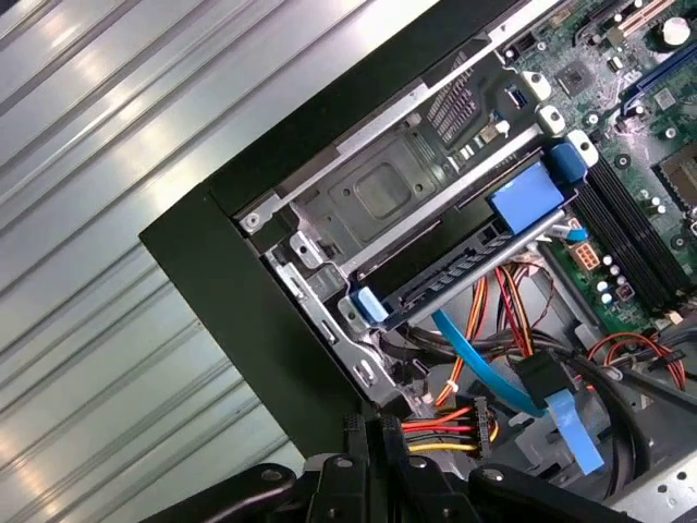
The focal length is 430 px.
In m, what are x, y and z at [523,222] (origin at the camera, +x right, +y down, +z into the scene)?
(0.076, -0.019, 0.188)

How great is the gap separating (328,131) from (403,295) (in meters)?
0.08

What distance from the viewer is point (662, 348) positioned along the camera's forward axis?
0.30m

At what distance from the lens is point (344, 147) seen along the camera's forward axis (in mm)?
178

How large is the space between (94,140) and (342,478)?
360 mm

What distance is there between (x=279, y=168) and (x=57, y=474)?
366 millimetres

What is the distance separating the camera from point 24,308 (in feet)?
1.18

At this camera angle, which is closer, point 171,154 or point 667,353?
point 667,353

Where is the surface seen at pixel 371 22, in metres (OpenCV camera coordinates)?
(0.019, -0.195, 0.340)

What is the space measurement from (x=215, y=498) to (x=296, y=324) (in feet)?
0.30

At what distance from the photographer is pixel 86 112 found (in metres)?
0.35

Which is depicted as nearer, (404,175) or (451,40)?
(451,40)

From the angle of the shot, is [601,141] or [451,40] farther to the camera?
[601,141]

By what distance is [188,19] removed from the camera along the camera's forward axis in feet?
1.12

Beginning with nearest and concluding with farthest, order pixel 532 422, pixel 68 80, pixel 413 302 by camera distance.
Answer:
pixel 413 302, pixel 532 422, pixel 68 80

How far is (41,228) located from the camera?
0.36 meters

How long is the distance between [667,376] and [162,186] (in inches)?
15.79

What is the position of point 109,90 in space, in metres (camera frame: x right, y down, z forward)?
(-0.195, -0.144, 0.347)

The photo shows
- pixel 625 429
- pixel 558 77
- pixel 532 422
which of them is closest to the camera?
pixel 625 429

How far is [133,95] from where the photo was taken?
34.8 centimetres

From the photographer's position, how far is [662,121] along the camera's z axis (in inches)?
12.51

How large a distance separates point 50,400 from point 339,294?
319 mm

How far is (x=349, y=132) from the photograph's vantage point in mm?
174
